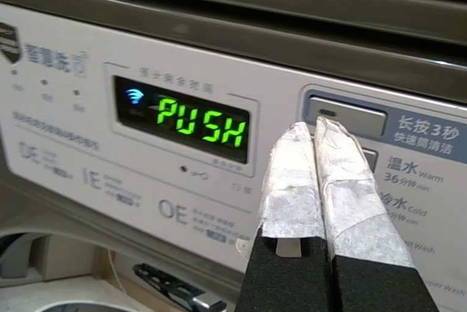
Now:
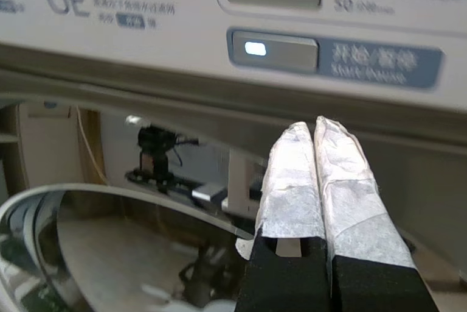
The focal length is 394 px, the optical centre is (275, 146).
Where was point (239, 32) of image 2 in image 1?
hidden
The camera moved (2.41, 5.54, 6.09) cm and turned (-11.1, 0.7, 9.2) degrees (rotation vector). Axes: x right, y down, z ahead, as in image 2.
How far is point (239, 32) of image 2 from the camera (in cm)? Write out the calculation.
Same point in image 1: hidden, so can't triangulate
Estimated depth ≈ 13.1 cm
